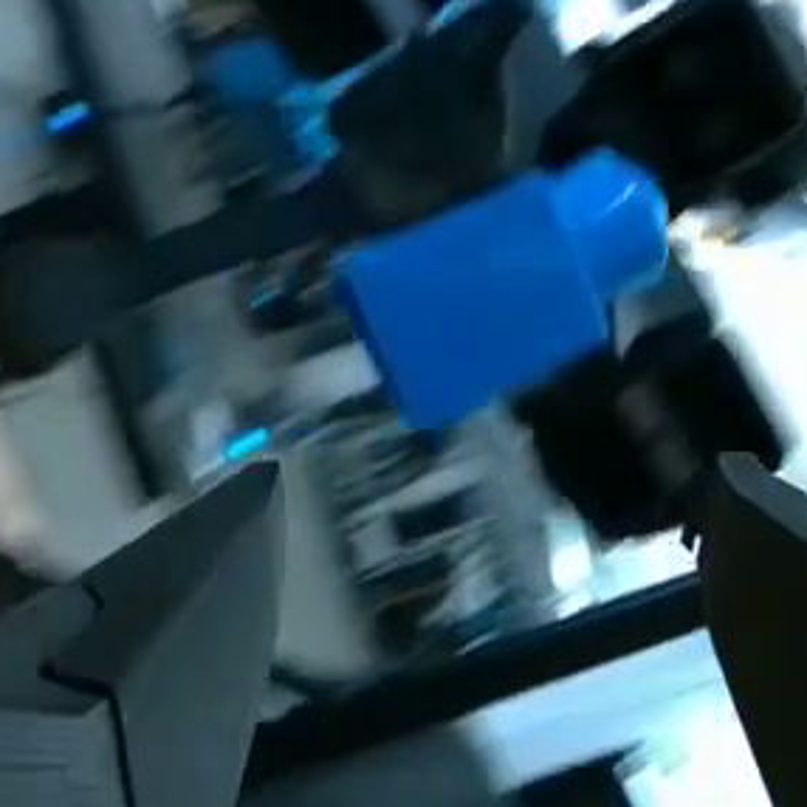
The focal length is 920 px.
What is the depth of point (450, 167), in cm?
18.0
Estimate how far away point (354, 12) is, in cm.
22.0
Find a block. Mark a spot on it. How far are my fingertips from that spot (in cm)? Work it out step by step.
Where the fingertips would meet: at (490, 495), depth ~ 11.0 cm
Block: at (503, 289), depth ~ 13.7 cm
Ahead = object depth - fingertip depth = 13.7 - 11.0 = 2.7 cm
Right of the fingertips ~ 0.5 cm
Down from the fingertips ~ -2.6 cm
Total distance = sqrt(ahead**2 + right**2 + down**2) = sqrt(2.7**2 + 0.5**2 + (-2.6)**2) = 3.8 cm
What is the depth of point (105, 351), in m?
1.061
